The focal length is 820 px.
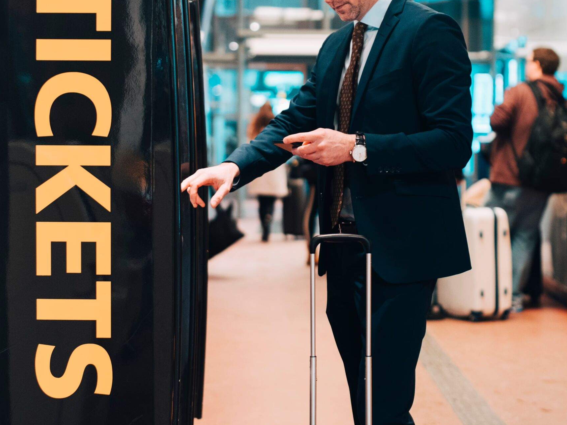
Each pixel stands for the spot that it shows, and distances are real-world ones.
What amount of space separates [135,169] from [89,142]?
0.12 meters

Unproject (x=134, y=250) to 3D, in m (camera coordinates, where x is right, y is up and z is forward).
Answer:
(-0.34, -0.09, 1.90)

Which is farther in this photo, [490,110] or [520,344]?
[490,110]

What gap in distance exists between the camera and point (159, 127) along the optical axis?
73.3 inches

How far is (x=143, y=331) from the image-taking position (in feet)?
6.30

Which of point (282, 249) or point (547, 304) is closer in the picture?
point (547, 304)

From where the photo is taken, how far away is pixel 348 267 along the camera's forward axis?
199cm

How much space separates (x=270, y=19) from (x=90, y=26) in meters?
9.88

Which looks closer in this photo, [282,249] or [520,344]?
[520,344]

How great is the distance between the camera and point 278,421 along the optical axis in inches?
135

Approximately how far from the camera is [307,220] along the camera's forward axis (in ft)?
26.4

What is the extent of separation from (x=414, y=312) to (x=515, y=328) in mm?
3375

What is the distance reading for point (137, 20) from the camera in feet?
6.07

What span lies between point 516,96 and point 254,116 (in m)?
3.70

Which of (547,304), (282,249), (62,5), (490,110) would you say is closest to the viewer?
(62,5)

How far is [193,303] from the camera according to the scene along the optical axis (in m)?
1.98

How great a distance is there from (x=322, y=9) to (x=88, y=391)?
1012cm

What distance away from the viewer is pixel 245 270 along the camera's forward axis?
7.24 metres

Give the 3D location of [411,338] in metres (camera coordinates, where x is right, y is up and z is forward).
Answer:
(0.31, -0.30, 1.96)

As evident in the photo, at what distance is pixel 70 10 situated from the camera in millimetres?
1865

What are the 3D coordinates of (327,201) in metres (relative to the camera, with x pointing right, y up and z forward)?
(0.11, 0.03, 2.08)

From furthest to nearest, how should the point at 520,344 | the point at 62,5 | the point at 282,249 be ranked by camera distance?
the point at 282,249
the point at 520,344
the point at 62,5

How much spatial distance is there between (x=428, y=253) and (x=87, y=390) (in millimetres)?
855
